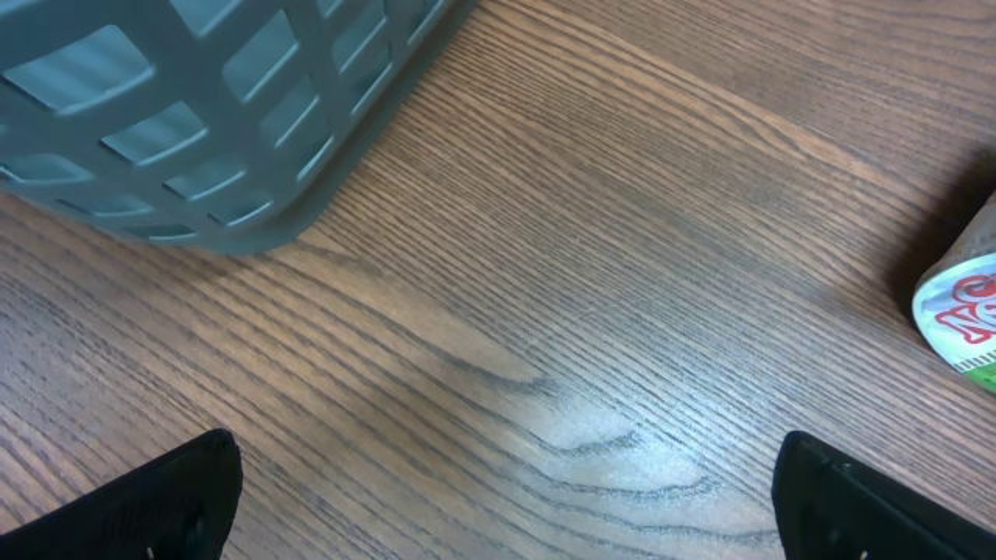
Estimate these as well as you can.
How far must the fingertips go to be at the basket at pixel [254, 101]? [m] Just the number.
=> 0.105
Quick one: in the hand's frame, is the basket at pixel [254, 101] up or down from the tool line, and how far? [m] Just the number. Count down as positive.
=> -0.057
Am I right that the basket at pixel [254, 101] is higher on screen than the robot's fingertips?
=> yes
